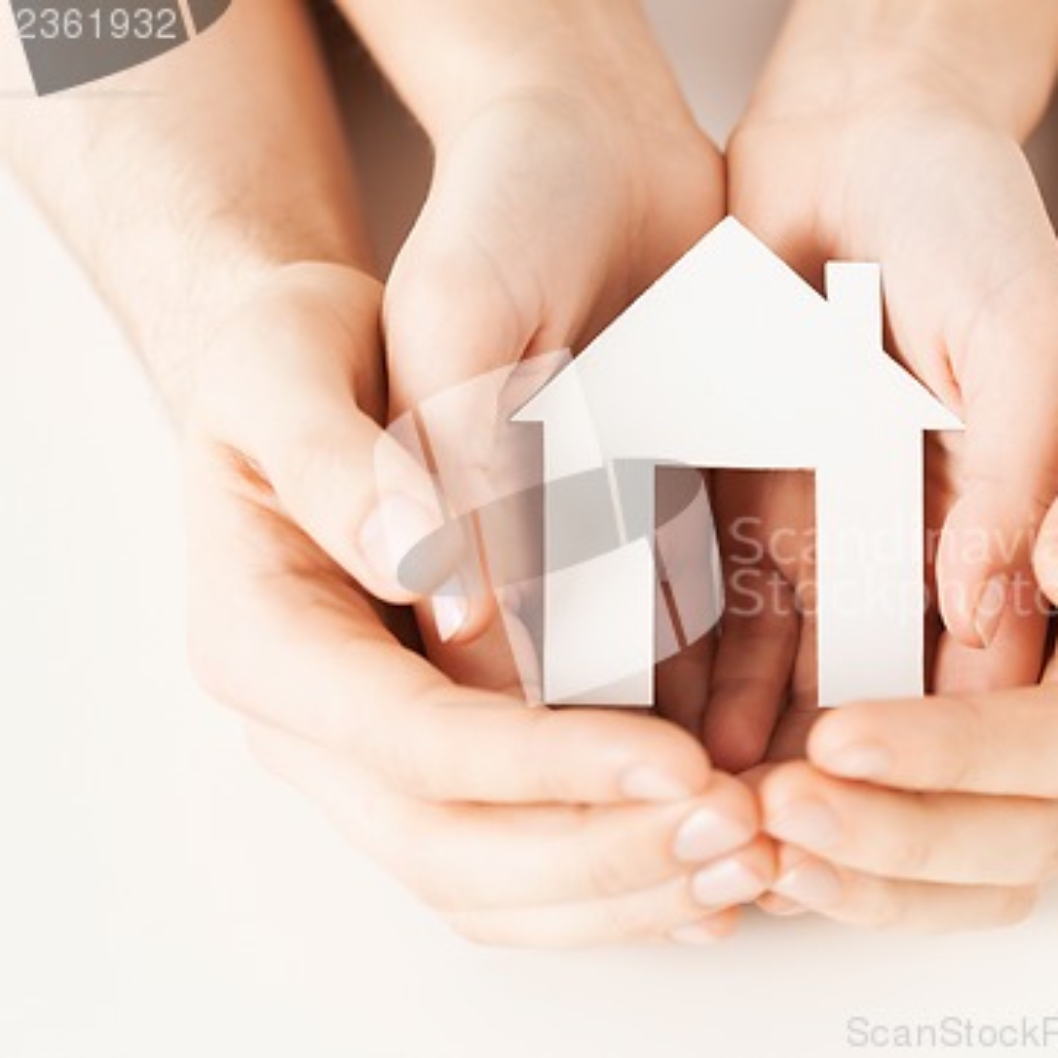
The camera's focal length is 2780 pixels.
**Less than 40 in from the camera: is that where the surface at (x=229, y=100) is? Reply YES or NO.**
YES

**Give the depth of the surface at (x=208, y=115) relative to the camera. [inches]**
~30.0 in

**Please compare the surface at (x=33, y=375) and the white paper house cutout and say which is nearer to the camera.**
the white paper house cutout

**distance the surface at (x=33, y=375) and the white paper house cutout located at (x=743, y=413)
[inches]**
~9.2 in

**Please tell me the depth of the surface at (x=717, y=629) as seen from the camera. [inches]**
~25.5 in

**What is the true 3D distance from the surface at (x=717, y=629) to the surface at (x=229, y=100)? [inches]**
~9.0 in

